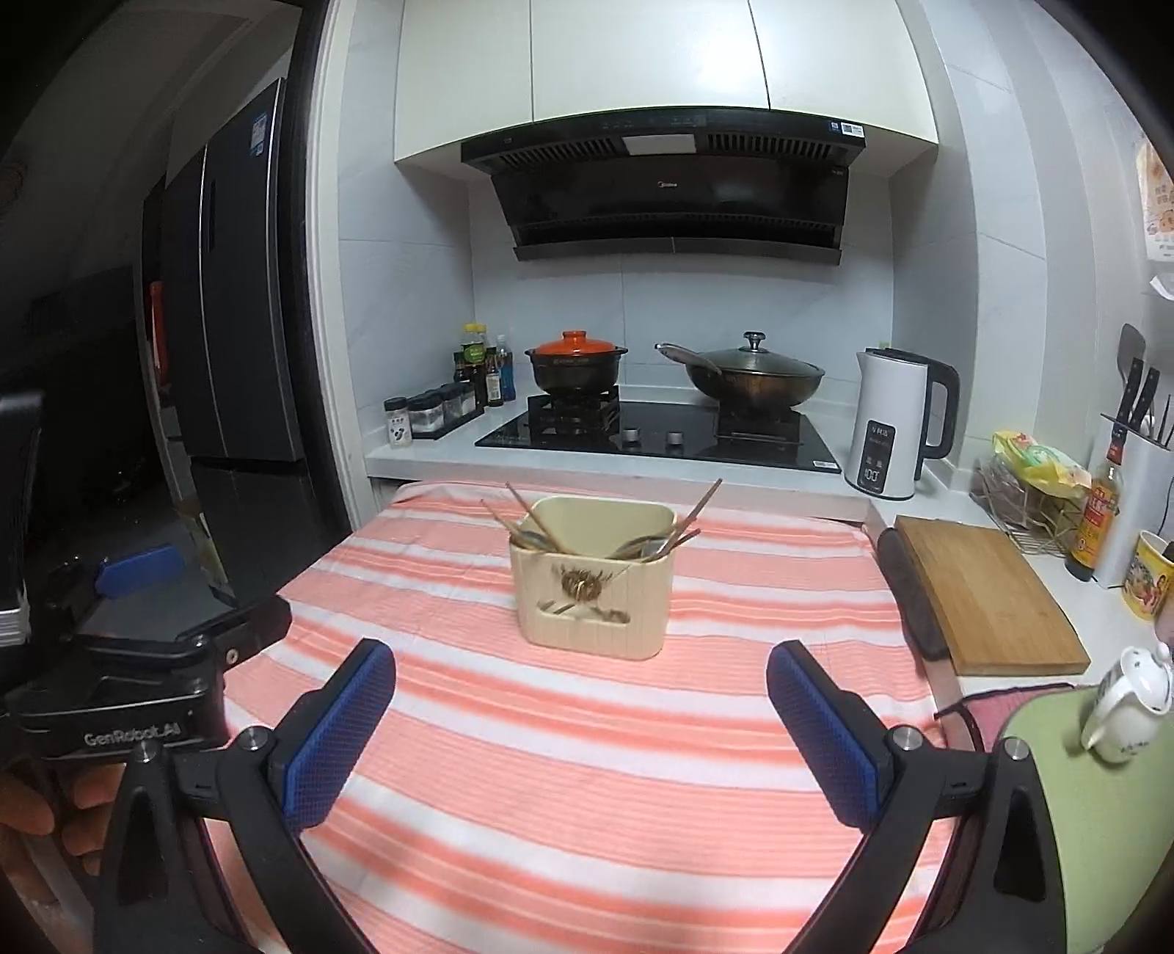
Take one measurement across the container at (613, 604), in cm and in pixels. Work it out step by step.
Real span ≈ 15.8 cm
Opposite edges: (511, 569), (671, 584)
Apparent span = √((671 - 511)² + (584 - 569)²) = 161 px
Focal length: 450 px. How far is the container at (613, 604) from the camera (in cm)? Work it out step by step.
Distance = focal length · real span / apparent span = 450 · 15.8 / 161 = 44.2 cm
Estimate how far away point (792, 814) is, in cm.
27.0
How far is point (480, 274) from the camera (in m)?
1.267
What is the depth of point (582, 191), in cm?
92.0
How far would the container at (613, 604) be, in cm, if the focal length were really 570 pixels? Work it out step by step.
Distance = focal length · real span / apparent span = 570 · 15.8 / 161 = 55.9 cm
